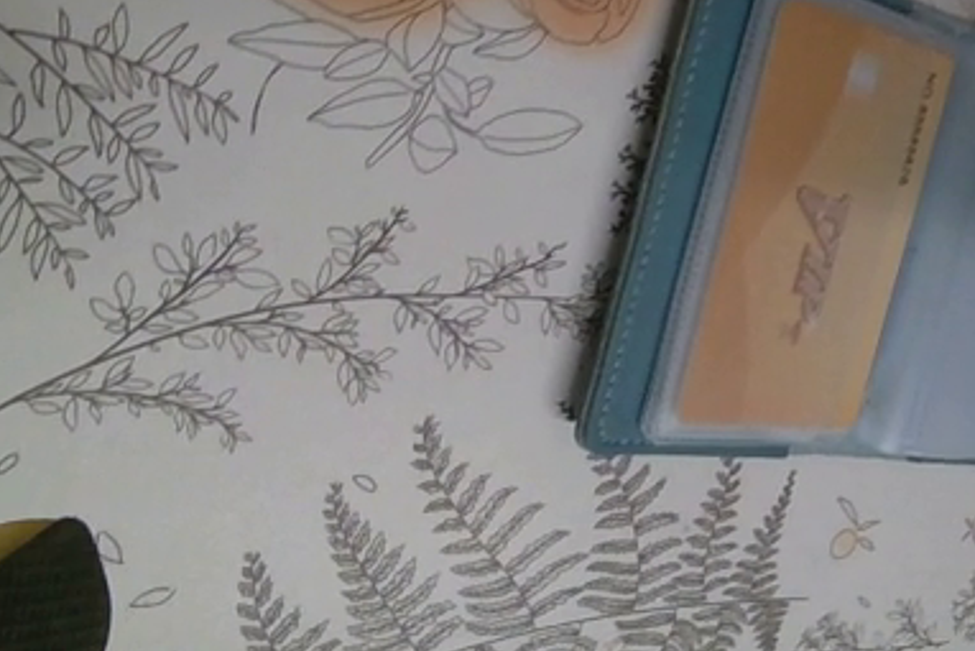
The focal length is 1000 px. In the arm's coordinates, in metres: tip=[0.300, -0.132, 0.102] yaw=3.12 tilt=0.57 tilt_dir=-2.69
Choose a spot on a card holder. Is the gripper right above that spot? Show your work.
Card holder: pixel (876, 261)
Where the gripper would land: (320, 313)
Error right in the picture ~ 0.118 m
Error up in the picture ~ -0.005 m (as if seen from straight overhead; perspective puts the point's pixel above the landing spot)
Picture right, in the arm's axes = (cos(yaw), sin(yaw)) = (cos(3.12), sin(3.12)) = (-1.000, 0.022)
Picture up, in the arm's axes = (-sin(yaw), cos(yaw)) = (-0.022, -1.000)
Move = error right * picture right + error up * picture up = 0.118 * (-1.000, 0.022) + (-0.005) * (-0.022, -1.000) = (-0.118, 0.008) m
Target = tip + move = (0.300, -0.132) + (-0.118, 0.008) = (0.182, -0.124) m
Distance to move = sqrt((-0.118)**2 + 0.008**2) = 0.118 m
Lined up (within 0.02 m)? 0.118 >= 0.02, so no
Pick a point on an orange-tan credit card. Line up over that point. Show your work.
Orange-tan credit card: pixel (848, 95)
Where the gripper would land: (320, 313)
Error right in the picture ~ 0.106 m
Error up in the picture ~ 0.031 m
Picture right, in the arm's axes = (cos(yaw), sin(yaw)) = (cos(3.12), sin(3.12)) = (-1.000, 0.022)
Picture up, in the arm's axes = (-sin(yaw), cos(yaw)) = (-0.022, -1.000)
Move = error right * picture right + error up * picture up = 0.106 * (-1.000, 0.022) + 0.031 * (-0.022, -1.000) = (-0.107, -0.029) m
Target = tip + move = (0.300, -0.132) + (-0.107, -0.029) = (0.193, -0.161) m
Distance to move = sqrt((-0.107)**2 + (-0.029)**2) = 0.111 m
Lined up already (within 0.02 m)? 0.111 >= 0.02, so no
